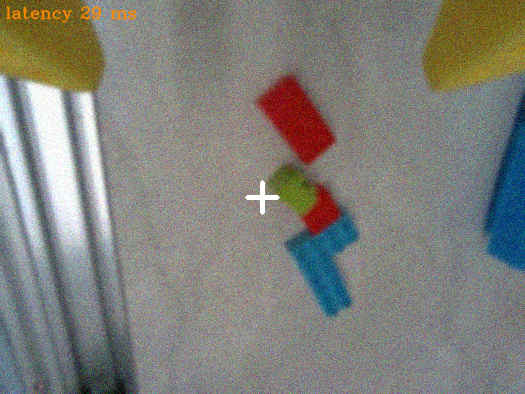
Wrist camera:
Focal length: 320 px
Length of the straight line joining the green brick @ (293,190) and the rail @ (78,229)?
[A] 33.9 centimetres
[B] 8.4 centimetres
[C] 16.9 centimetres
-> C
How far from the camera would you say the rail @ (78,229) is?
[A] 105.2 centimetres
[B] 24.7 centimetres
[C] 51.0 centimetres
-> B
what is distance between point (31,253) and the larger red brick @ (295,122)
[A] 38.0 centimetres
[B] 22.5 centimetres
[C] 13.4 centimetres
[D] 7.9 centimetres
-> B
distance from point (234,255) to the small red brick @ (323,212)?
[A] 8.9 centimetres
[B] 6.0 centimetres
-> A
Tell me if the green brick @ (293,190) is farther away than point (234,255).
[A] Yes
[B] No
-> B
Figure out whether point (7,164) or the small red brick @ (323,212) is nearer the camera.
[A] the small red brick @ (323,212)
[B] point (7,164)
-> B
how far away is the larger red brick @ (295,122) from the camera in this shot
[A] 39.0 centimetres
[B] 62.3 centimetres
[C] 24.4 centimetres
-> C
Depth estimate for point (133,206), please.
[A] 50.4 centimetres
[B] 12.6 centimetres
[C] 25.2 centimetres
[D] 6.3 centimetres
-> C
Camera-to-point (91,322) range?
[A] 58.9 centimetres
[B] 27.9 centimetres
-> B
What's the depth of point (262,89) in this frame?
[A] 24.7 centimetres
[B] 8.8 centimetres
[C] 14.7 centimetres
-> A
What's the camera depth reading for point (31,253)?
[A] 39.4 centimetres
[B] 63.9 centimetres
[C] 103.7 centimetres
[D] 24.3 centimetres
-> D
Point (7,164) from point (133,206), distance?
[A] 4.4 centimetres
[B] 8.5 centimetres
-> B
